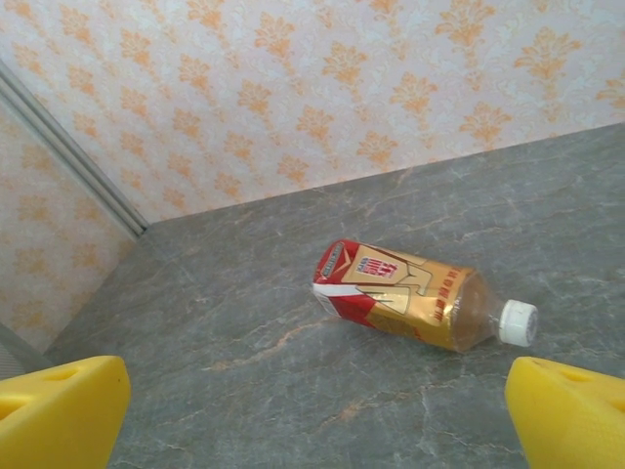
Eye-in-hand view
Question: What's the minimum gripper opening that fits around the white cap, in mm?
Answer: 26 mm.

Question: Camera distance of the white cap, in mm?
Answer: 256 mm.

